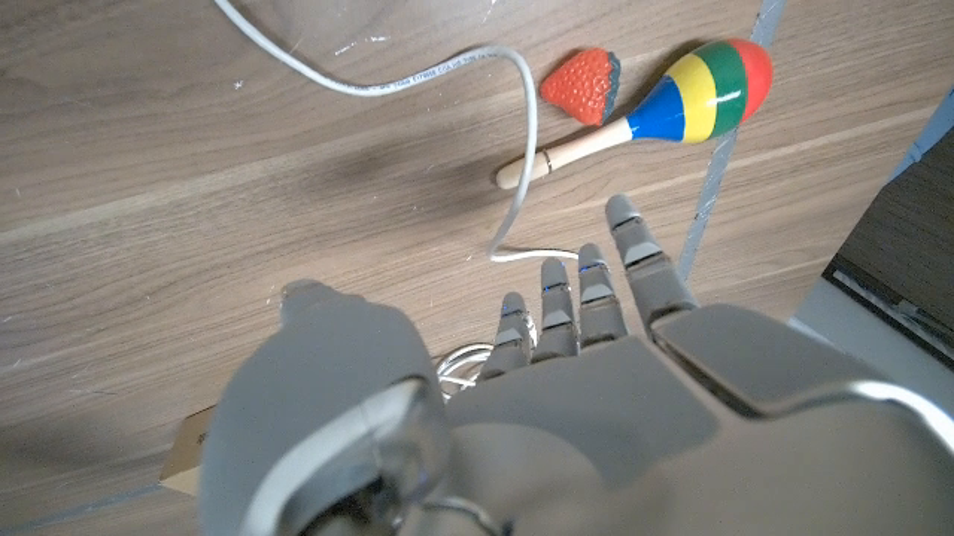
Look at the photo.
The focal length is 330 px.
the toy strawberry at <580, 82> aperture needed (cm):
4.3
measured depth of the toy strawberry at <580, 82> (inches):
8.5
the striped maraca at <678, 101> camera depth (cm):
22.2
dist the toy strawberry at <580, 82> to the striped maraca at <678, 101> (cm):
6.9
